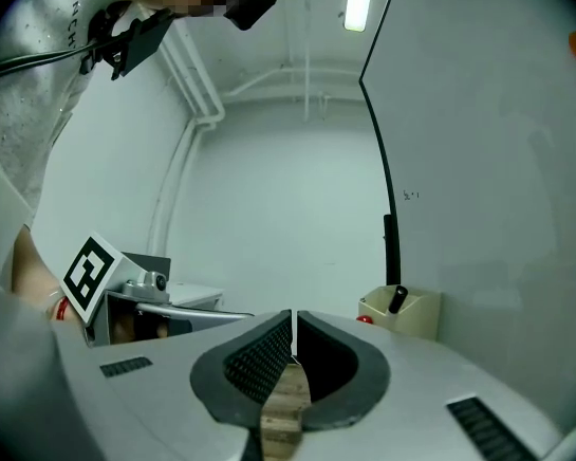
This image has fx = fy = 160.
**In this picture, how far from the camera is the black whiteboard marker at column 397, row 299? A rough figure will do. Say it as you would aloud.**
eighteen centimetres

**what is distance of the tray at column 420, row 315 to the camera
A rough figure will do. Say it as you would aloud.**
eighteen centimetres

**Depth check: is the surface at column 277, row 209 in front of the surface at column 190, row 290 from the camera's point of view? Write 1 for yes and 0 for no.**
0

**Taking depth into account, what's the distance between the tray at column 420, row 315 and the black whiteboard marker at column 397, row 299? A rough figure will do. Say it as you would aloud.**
six centimetres

